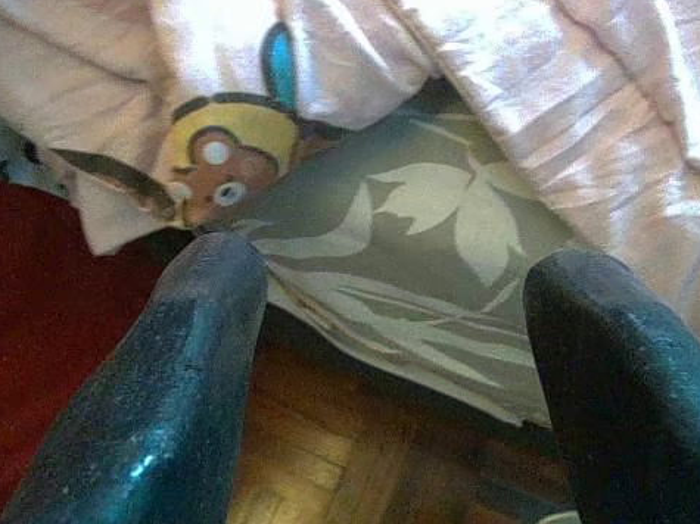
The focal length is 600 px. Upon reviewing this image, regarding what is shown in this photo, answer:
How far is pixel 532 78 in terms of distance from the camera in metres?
0.223

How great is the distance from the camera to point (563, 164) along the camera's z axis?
0.230m

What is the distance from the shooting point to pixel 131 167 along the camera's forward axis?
263mm

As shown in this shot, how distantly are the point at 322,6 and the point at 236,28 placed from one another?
0.033 m

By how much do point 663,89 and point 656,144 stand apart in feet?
0.067

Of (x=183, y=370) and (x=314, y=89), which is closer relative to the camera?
(x=183, y=370)

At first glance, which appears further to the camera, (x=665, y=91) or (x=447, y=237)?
(x=447, y=237)

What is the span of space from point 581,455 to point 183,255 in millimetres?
66

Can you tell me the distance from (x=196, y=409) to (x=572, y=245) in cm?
21.8

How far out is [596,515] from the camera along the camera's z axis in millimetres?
78

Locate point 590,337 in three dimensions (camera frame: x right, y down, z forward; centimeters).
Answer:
(3.2, 1.0, 7.8)

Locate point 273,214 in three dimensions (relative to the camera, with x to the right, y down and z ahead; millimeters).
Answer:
(-39, -25, 305)

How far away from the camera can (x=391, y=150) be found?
262 millimetres

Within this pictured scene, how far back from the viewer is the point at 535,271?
98mm

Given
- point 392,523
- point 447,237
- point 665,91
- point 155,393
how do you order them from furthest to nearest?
point 392,523 → point 447,237 → point 665,91 → point 155,393

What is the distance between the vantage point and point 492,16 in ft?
0.722

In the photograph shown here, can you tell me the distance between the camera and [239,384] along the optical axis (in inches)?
3.21

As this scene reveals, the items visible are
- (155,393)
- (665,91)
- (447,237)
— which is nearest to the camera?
(155,393)

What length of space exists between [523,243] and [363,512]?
0.456 meters

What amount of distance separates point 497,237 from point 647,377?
0.663ft

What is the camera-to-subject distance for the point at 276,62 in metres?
0.219

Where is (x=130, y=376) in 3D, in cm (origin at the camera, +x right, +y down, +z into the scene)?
(-2.3, 1.2, 6.2)

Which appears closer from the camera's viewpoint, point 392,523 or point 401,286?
point 401,286
